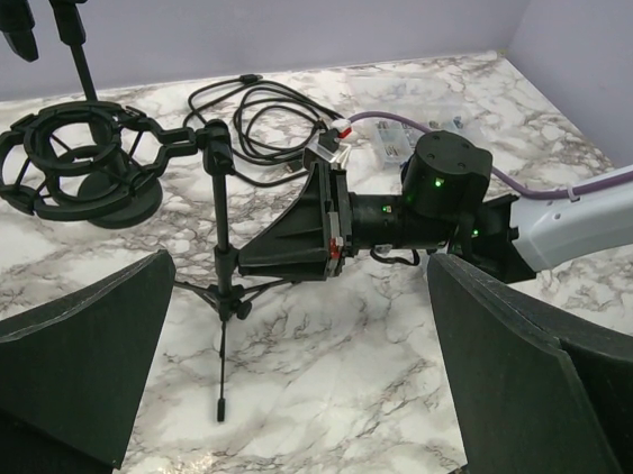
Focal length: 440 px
the microphone at pixel (10,14) offset from gripper (L/R): left 266 mm
the small black tripod at pixel (227,299) from gripper fingertips: 344 mm
estimated depth of the microphone at pixel (10,14): 381 mm
